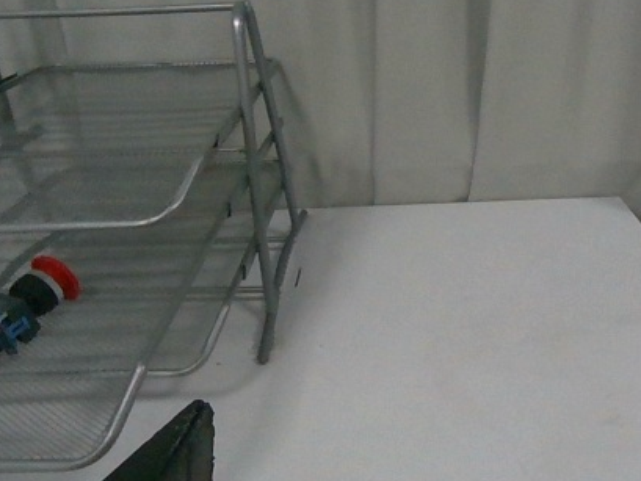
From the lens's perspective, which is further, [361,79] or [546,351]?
[361,79]

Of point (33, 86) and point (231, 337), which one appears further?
point (33, 86)

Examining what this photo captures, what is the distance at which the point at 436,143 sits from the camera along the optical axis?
2.348 ft

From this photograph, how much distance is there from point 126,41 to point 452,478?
0.550 m

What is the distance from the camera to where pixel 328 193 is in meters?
0.765

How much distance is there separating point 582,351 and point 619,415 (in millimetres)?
75

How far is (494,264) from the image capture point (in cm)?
62.7

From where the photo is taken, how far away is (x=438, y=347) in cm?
52.2

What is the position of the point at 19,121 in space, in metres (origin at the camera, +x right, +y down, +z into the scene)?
(-0.316, -0.126, 0.703)

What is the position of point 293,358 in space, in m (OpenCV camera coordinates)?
(-0.021, 0.099, 0.526)

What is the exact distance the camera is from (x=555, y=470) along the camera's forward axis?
39.5cm

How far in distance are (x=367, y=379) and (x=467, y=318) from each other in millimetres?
119

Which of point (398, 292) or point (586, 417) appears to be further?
point (398, 292)

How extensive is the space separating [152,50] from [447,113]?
0.324 metres

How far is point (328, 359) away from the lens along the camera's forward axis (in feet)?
1.708

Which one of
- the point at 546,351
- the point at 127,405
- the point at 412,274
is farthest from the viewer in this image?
the point at 412,274

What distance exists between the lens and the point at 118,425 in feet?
1.194

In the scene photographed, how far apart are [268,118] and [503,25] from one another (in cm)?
25.9

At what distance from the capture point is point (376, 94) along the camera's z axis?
27.18 inches

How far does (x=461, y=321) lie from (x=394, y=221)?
0.199 metres

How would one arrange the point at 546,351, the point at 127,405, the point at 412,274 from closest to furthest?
the point at 127,405, the point at 546,351, the point at 412,274

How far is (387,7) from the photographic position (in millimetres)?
641

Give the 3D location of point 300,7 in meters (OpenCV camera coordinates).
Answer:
(-0.020, -0.241, 0.658)
